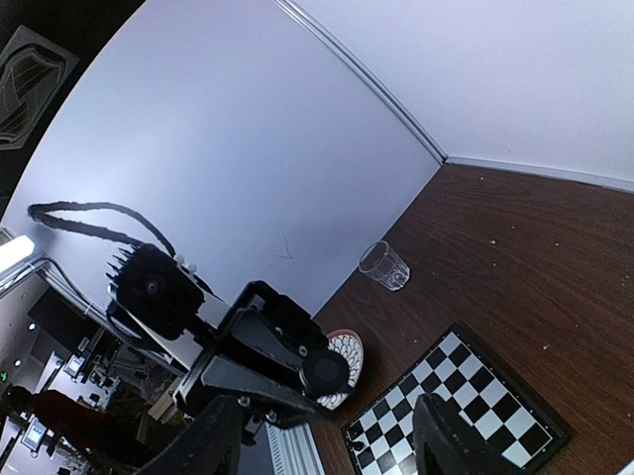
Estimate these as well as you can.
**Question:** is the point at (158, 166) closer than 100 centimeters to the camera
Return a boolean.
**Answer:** true

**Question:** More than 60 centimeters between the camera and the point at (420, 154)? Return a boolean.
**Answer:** true

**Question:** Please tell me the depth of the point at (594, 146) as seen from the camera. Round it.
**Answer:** Looking through the camera, the point at (594, 146) is about 42 centimeters away.

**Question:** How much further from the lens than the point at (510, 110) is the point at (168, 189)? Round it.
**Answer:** The additional distance from the camera to the point at (168, 189), beyond the point at (510, 110), is 26 centimeters.

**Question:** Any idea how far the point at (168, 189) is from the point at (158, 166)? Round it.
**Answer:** The distance from the point at (168, 189) to the point at (158, 166) is 7 centimeters.

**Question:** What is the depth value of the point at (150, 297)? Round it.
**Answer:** The point at (150, 297) lies at roughly 16 centimeters from the camera.

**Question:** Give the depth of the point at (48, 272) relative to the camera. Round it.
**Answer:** The point at (48, 272) appears at a camera distance of 75 centimeters.

